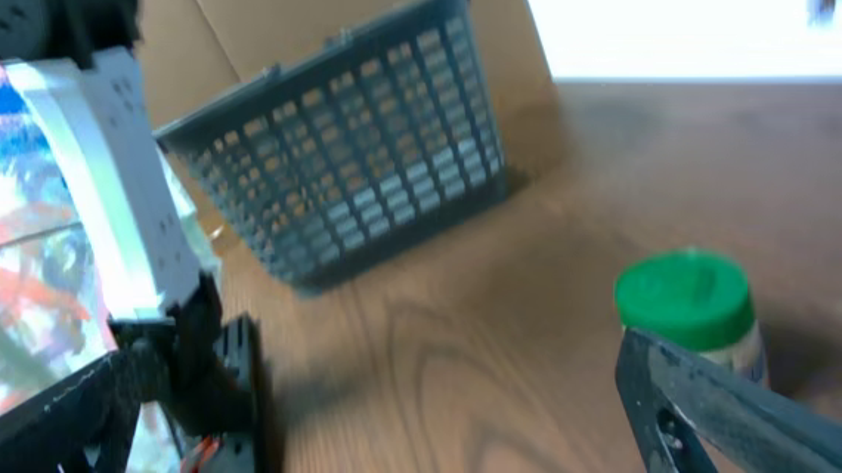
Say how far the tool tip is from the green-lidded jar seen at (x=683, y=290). Approximately 246 millimeters.
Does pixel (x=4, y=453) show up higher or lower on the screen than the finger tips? Lower.
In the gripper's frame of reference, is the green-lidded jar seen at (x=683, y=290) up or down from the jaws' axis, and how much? Down: 82 millimeters.
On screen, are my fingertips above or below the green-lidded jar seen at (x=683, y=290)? Below.
